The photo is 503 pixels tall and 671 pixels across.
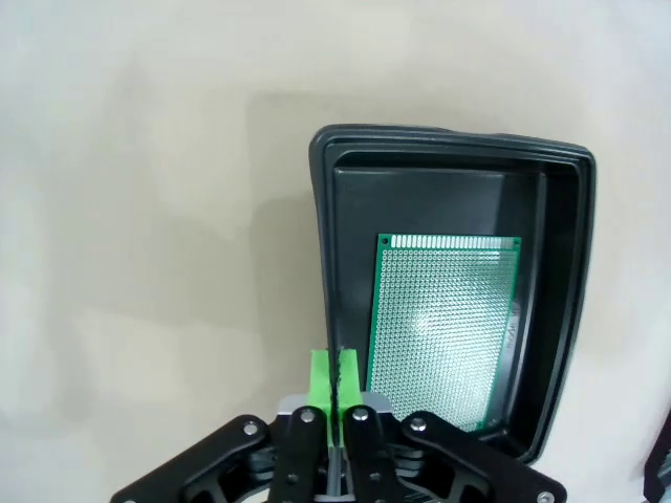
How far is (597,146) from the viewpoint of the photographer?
176 mm

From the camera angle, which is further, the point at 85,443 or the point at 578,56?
the point at 85,443

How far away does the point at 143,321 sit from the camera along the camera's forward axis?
6.77 inches

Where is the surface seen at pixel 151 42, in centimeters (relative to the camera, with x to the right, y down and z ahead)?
(-8.7, -10.0, 14.2)

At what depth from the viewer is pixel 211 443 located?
0.304ft

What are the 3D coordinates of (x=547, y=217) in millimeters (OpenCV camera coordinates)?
(103, -19, 164)

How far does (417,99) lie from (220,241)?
4.42 inches

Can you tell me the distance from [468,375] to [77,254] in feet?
0.698

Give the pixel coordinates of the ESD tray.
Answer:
[336, 210]

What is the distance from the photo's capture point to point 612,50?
16.3 centimetres

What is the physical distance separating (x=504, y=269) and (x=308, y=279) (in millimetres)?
94

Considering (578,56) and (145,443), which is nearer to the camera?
(578,56)

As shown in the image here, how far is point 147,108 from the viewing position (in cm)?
14.9

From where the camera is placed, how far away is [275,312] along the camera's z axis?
7.02 inches

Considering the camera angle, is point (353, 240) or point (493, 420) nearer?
point (353, 240)

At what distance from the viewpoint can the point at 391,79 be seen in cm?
15.8

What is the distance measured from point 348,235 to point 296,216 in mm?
30

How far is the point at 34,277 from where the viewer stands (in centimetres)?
15.9
